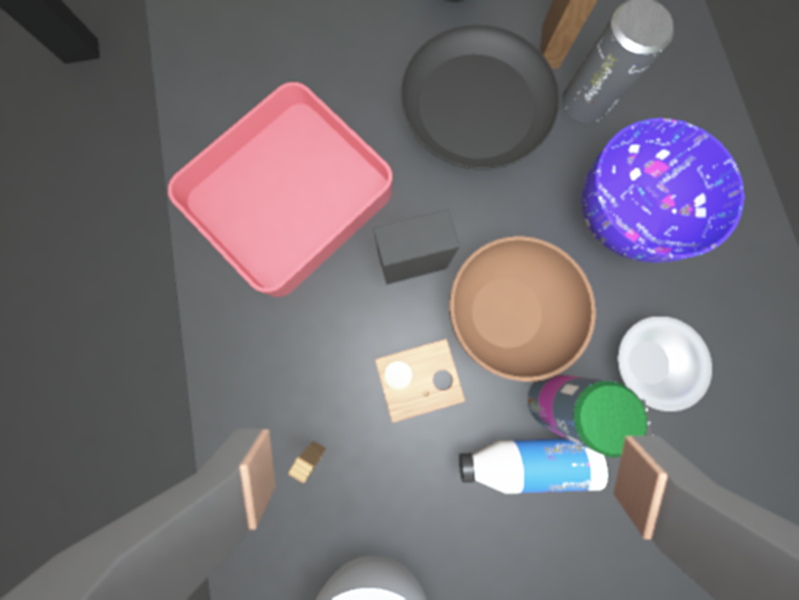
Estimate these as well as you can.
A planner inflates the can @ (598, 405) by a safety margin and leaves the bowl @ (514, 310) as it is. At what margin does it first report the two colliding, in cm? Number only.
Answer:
0.7
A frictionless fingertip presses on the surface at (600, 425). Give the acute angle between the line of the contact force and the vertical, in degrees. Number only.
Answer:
0
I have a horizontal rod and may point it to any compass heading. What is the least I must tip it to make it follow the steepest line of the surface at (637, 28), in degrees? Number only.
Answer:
0
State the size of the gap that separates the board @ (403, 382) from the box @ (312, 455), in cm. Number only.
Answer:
8.4
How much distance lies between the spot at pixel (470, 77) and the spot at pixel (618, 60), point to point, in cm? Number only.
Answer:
18.1
